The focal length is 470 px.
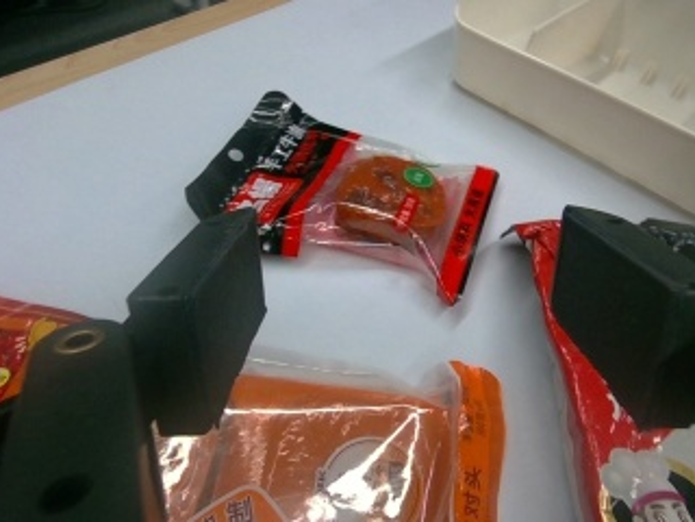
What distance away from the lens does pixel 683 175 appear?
0.835 ft

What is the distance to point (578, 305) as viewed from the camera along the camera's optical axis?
0.094 meters

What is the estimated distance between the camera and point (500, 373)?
0.208m

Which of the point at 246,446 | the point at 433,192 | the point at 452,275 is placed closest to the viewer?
the point at 246,446

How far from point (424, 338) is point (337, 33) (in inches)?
11.63

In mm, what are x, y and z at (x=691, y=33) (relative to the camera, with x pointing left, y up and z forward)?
(-249, 164, 322)

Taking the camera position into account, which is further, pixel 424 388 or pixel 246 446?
pixel 424 388

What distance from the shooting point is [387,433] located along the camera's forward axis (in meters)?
0.172

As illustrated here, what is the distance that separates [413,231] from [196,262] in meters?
0.160

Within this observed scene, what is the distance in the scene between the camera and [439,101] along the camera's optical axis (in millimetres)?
341

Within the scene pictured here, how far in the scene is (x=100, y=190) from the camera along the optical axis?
276mm

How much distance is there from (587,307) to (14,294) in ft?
0.812

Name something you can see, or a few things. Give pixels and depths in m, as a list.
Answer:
- small packet (355, 196): 0.250 m

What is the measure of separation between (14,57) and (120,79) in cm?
162.9

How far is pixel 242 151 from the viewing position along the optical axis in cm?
27.9

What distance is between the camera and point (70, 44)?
165.6 cm

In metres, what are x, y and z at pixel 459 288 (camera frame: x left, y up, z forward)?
(-0.053, -0.013, 0.221)
